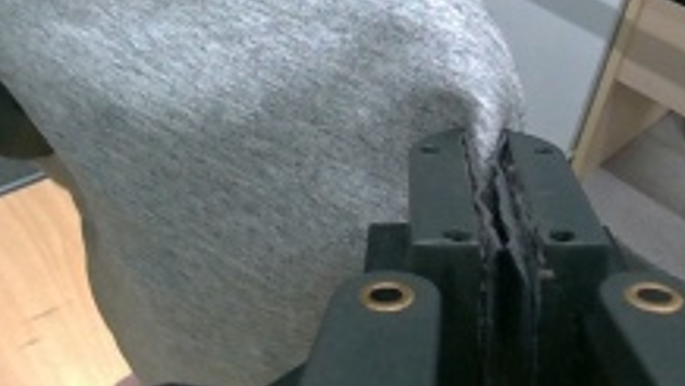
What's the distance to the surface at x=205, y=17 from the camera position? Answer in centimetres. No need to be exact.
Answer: Roughly 15 cm.
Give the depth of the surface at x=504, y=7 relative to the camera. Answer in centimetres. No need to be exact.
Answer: Roughly 155 cm.
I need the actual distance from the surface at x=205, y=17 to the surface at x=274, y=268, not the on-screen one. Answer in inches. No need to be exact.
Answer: Roughly 2 in.
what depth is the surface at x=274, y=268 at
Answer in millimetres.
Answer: Roughly 148 mm.
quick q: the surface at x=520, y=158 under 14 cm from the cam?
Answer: Yes.
